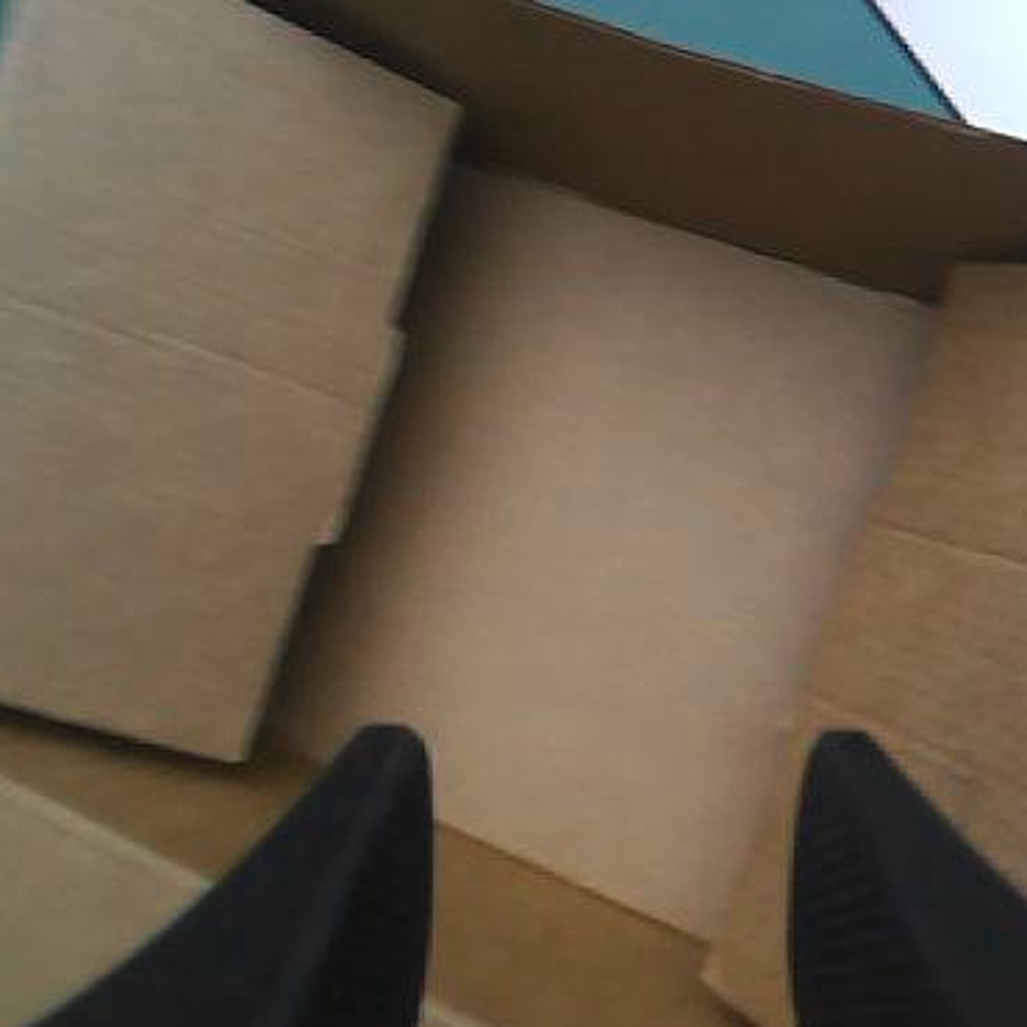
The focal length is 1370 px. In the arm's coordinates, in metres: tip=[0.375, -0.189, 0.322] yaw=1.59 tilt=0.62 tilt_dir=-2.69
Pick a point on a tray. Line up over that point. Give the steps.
Tray: pixel (628, 562)
Spot straight below the gripper: (871, 775)
Offset right in the picture ≈ -0.066 m
Offset up in the picture ≈ 0.057 m
Picture right, in the arm's axes = (cos(yaw), sin(yaw)) = (cos(1.59), sin(1.59)) = (-0.019, 1.000)
Picture up, in the arm's axes = (-sin(yaw), cos(yaw)) = (-1.000, -0.019)
Move = offset right · picture right + offset up · picture up = -0.066 · (-0.019, 1.000) + 0.057 · (-1.000, -0.019) = (-0.056, -0.067) m
Target = tip + move = (0.375, -0.189) + (-0.056, -0.067) = (0.319, -0.256) m
Distance to move = √((-0.056)² + (-0.067)²) = 0.087 m
Lined up already (within 0.02 m)? 0.087 ≥ 0.02, so no
